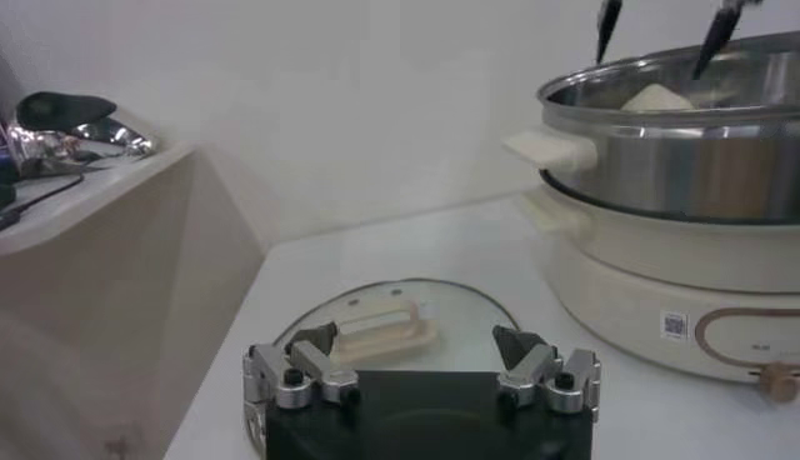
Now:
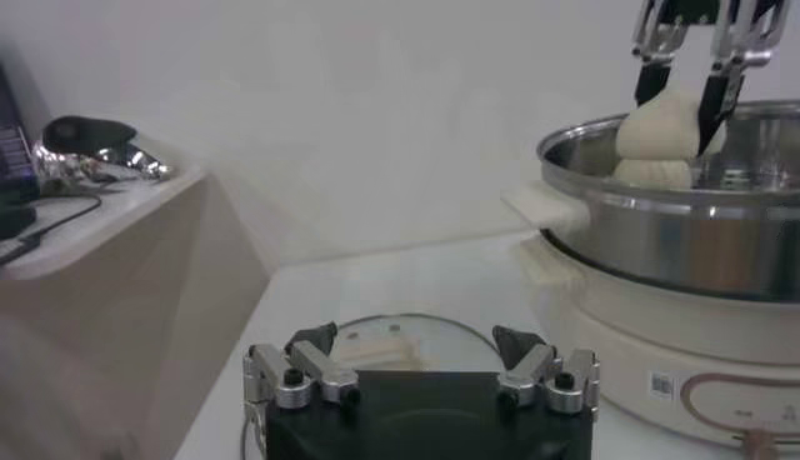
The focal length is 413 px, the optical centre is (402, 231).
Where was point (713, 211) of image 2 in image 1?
[726, 133]
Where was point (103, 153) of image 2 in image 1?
[82, 129]
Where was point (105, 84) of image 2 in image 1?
[80, 58]
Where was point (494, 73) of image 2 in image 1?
[486, 28]
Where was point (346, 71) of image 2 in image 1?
[332, 34]
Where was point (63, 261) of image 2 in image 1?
[45, 235]
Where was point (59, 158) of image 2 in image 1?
[37, 138]
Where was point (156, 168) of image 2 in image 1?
[140, 143]
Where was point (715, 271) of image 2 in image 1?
[731, 197]
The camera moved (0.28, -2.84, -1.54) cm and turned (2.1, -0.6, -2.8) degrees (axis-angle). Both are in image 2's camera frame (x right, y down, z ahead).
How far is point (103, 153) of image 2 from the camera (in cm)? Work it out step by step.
Same point in image 1: (82, 129)
Lens distortion: small
Without the rotation = (82, 129) rotated by (-2.1, 0.6, 2.8) degrees = (97, 131)
Disparity in y = 131 - 153 = -22 px
Pixels from centre = 131 - 231 = -100 px
Depth = (focal length * move down - pixels from centre * move ahead) / disparity = (413 * (-2.84) - (-100) * (-1.54)) / (-22) = (-1172.92 - 154) / (-22) = -1326.92 / (-22) = 60.3 cm
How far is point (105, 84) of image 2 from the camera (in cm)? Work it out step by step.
Same point in image 1: (80, 58)
Lens distortion: small
Without the rotation = (80, 58) rotated by (-2.1, 0.6, 2.8) degrees = (100, 62)
Disparity in y = 62 - 84 = -22 px
Pixels from centre = 62 - 231 = -169 px
Depth = (focal length * move down - pixels from centre * move ahead) / disparity = (413 * (-2.84) - (-169) * (-1.54)) / (-22) = (-1172.92 - 260.26) / (-22) = -1433.18 / (-22) = 65.1 cm
